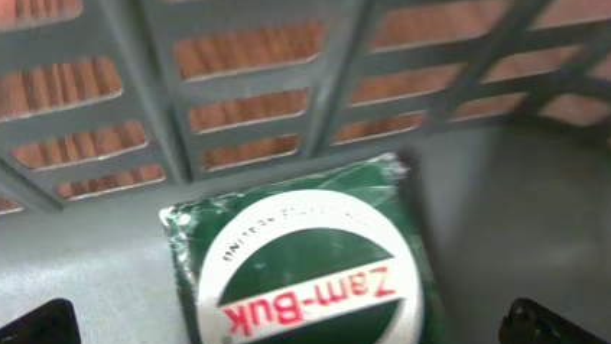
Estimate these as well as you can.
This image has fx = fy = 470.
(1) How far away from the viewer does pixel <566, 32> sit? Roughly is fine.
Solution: 11 centimeters.
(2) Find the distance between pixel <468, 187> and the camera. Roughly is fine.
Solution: 16 centimeters.
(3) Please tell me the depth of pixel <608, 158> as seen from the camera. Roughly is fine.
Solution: 16 centimeters.
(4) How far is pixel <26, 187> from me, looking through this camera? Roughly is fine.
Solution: 11 centimeters.
